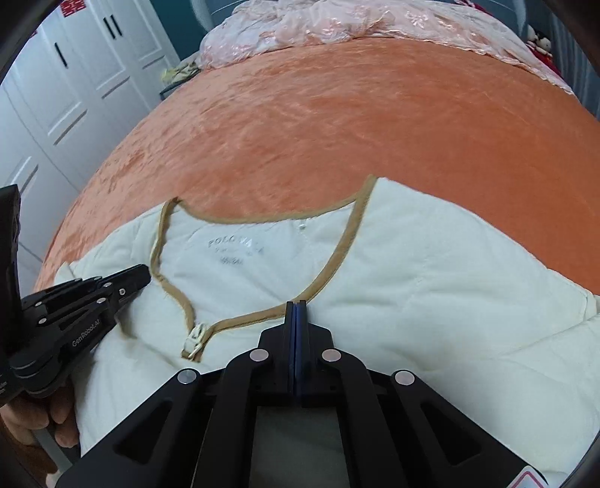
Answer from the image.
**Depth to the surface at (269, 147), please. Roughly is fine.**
About 0.21 m from the camera.

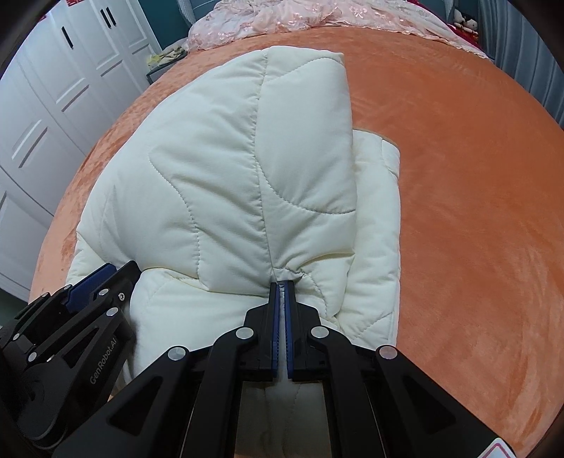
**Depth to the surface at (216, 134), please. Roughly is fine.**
About 0.10 m from the camera.

